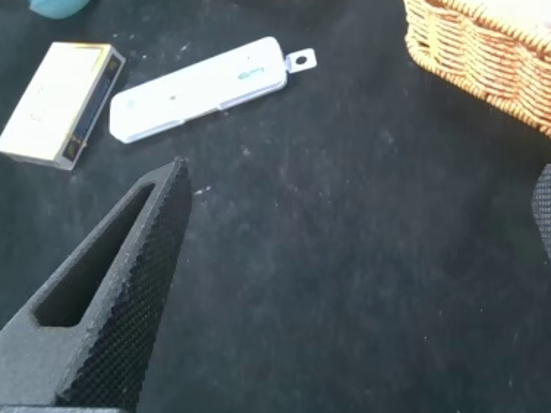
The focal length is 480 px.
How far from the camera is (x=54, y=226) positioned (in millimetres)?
335

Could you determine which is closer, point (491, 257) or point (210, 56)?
point (491, 257)

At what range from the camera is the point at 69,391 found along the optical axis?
0.072 meters

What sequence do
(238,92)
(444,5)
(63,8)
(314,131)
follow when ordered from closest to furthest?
(444,5), (314,131), (238,92), (63,8)

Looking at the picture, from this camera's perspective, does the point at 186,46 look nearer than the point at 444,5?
No

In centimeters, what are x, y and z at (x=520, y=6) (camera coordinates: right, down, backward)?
(11.8, -9.6, -21.6)

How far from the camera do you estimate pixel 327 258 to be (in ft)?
0.821

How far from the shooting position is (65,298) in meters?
0.087

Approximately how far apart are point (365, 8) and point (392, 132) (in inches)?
3.92

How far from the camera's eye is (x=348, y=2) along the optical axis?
1.038 ft

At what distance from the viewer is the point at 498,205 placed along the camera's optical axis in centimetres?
22.5

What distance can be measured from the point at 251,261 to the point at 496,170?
0.139 m

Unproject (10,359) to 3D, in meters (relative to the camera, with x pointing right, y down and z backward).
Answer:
(-0.040, 0.023, -0.076)

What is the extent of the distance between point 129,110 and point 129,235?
0.852 feet

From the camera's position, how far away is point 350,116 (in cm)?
28.0

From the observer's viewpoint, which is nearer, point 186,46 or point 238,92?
point 238,92

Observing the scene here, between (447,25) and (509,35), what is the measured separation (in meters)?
0.042

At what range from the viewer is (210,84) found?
320 millimetres

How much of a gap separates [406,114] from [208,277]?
0.476ft

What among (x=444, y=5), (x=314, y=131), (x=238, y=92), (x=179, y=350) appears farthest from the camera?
(x=238, y=92)

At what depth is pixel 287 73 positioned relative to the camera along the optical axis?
1.020 feet

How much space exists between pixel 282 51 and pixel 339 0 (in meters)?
0.053

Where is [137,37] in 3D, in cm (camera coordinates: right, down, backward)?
(-10.7, -13.3, -38.5)
